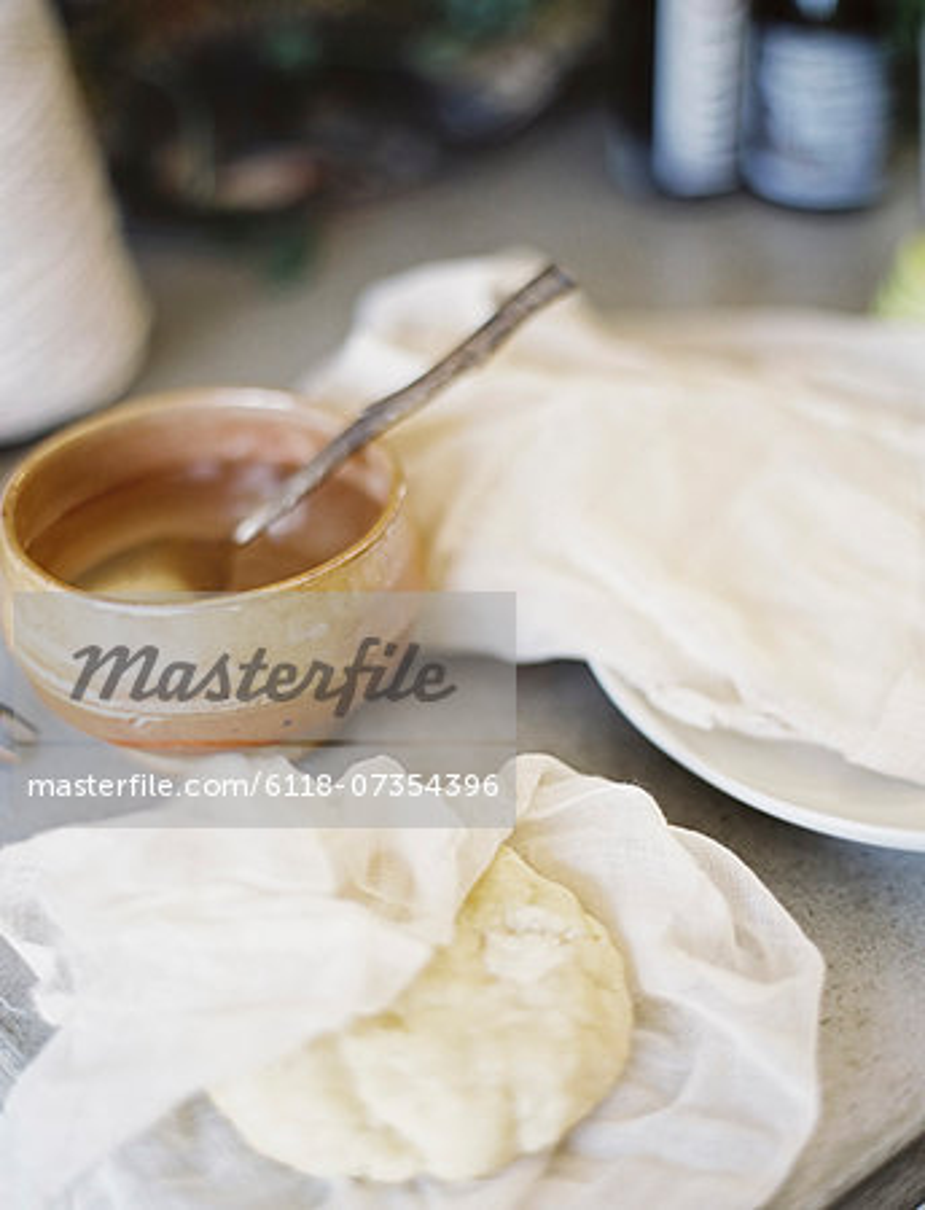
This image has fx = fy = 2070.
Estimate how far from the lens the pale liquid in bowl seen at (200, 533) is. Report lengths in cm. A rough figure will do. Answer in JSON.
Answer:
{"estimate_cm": 69}
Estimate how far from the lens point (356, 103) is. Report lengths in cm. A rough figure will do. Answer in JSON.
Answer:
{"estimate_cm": 101}
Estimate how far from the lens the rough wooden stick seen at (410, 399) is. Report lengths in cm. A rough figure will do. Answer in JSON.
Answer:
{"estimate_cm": 66}
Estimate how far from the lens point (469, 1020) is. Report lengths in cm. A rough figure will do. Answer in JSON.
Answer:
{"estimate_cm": 55}
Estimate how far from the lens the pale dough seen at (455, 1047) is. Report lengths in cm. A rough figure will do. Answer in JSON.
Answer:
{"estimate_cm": 54}
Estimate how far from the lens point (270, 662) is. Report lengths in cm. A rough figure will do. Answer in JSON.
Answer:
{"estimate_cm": 61}
